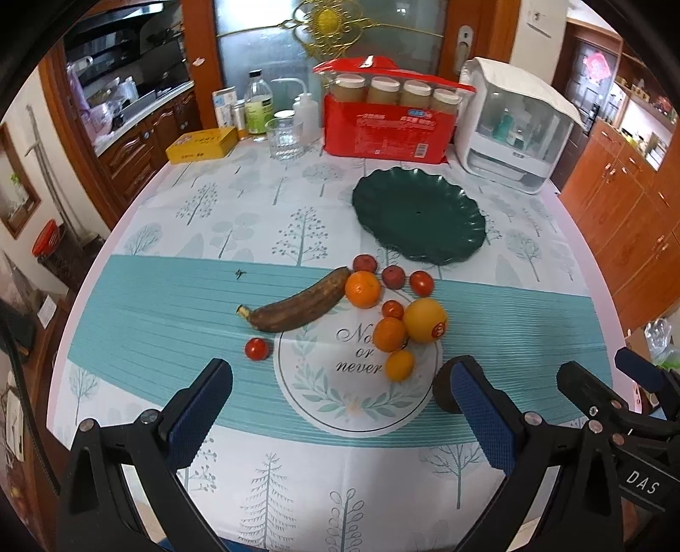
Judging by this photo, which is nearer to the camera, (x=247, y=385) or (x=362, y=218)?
(x=247, y=385)

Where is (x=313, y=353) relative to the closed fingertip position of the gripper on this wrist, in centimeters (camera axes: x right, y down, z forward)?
(-3.0, 4.3, 16.9)

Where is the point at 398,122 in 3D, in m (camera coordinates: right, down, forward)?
(0.122, -0.337, 0.448)

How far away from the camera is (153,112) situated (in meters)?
1.039

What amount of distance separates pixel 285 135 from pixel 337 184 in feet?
0.556

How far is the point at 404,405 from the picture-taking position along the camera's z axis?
26.8 centimetres

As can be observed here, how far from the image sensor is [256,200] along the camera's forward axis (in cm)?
44.7

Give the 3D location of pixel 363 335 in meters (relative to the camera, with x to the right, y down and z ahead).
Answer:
(0.030, 0.057, 0.314)

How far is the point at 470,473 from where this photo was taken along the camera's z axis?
8.59 inches

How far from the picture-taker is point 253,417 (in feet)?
0.835

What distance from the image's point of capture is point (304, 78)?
0.544 metres

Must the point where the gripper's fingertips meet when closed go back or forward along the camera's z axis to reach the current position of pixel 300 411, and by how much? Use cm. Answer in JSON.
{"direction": "forward", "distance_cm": 13.2}

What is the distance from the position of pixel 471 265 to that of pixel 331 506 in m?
0.387

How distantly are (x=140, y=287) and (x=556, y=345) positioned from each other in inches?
26.76

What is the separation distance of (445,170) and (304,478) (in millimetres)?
639

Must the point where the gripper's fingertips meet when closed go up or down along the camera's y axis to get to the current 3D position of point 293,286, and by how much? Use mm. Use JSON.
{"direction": "up", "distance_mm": 37}

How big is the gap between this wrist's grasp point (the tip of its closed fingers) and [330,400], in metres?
0.166

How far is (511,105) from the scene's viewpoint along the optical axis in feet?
1.212

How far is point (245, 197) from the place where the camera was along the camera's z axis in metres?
0.453

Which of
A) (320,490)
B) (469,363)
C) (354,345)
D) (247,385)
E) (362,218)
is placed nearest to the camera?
(469,363)

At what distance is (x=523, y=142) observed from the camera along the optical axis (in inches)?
16.43

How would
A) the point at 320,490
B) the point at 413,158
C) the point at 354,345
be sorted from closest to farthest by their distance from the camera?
the point at 320,490 → the point at 354,345 → the point at 413,158

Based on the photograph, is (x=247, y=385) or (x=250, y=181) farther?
(x=250, y=181)

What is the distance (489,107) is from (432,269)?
400 mm

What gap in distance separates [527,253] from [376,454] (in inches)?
17.20

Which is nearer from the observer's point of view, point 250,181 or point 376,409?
point 376,409

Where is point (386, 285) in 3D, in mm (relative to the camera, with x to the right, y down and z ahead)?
(64, -3, 352)
